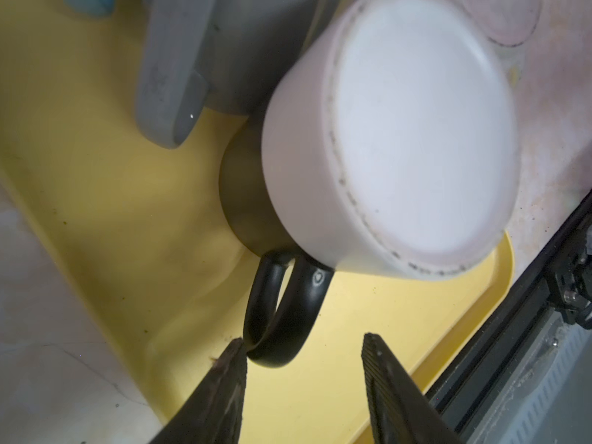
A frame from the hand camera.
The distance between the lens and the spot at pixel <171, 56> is 69 millimeters.
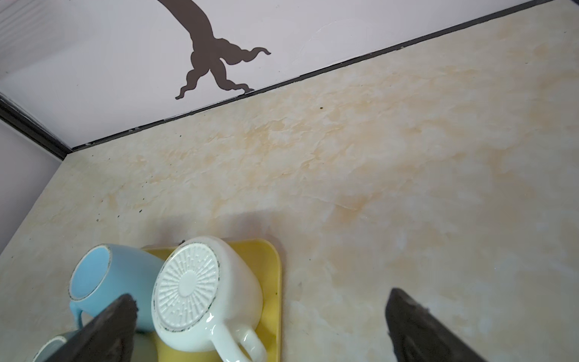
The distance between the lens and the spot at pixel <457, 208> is 288 millimeters.
